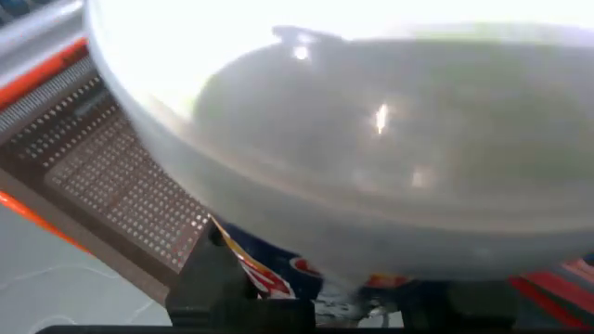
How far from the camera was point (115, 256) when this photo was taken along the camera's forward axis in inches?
13.74

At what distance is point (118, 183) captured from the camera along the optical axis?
0.467m

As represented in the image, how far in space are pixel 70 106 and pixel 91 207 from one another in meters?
0.154

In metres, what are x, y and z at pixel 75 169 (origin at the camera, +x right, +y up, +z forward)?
(-0.345, 0.003, 0.472)

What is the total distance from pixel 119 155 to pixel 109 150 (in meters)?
0.019

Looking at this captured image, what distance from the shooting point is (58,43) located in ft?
1.525

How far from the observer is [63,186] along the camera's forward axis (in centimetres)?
45.7

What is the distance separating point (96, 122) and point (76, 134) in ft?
0.115

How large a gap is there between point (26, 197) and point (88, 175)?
96 millimetres

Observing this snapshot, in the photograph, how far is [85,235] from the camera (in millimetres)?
359

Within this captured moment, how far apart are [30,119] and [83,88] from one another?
0.264ft

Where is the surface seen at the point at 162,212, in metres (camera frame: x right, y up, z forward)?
(-0.200, -0.062, 0.451)

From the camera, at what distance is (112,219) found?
44.0 cm

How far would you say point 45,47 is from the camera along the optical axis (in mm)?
458

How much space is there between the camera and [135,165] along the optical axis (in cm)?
48.2

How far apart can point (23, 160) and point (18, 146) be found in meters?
0.022

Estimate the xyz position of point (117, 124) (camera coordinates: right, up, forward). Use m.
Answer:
(-0.303, 0.078, 0.511)

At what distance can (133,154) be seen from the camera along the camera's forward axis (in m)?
0.491
